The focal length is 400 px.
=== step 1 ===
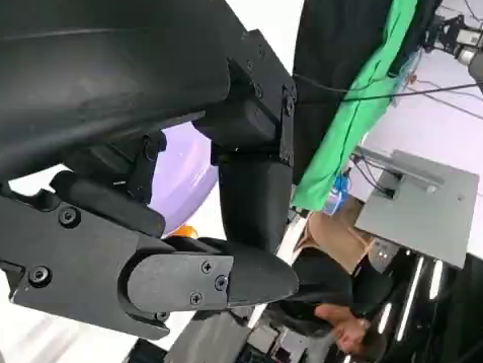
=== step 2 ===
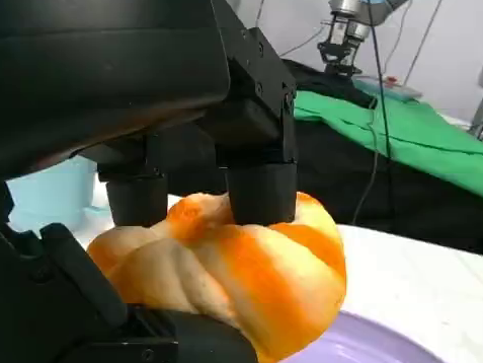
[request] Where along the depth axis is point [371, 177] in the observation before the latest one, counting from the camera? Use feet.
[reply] From the lens, point [371, 177] in the observation before the latest one is about 5.4 ft away.
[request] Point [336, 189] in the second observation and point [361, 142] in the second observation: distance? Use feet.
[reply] The distance from point [336, 189] in the second observation to point [361, 142] in the second observation is 0.3 ft.
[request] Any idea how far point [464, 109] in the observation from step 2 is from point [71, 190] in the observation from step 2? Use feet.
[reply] distance from point [464, 109] in the observation from step 2 to point [71, 190] in the observation from step 2 is roughly 6.8 ft
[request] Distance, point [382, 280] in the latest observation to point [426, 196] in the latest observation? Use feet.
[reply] distance from point [382, 280] in the latest observation to point [426, 196] in the latest observation is roughly 1.1 ft
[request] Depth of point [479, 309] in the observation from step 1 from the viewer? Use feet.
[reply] Relative to the camera, point [479, 309] in the observation from step 1 sits at a depth of 14.8 ft.
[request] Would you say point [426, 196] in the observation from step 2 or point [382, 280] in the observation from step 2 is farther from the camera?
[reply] Of point [426, 196] in the observation from step 2 and point [382, 280] in the observation from step 2, the more distant from the viewpoint is point [426, 196] in the observation from step 2.
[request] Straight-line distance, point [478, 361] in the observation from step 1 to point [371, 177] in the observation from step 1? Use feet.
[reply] Point [478, 361] in the observation from step 1 and point [371, 177] in the observation from step 1 sit about 12.4 ft from each other.
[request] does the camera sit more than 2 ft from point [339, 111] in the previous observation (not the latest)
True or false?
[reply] true
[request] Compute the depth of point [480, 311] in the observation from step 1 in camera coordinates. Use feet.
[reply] Relative to the camera, point [480, 311] in the observation from step 1 sits at a depth of 14.8 ft.
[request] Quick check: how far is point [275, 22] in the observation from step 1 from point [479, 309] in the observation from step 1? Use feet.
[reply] As the crow flies, point [275, 22] in the observation from step 1 to point [479, 309] in the observation from step 1 is 16.8 ft.
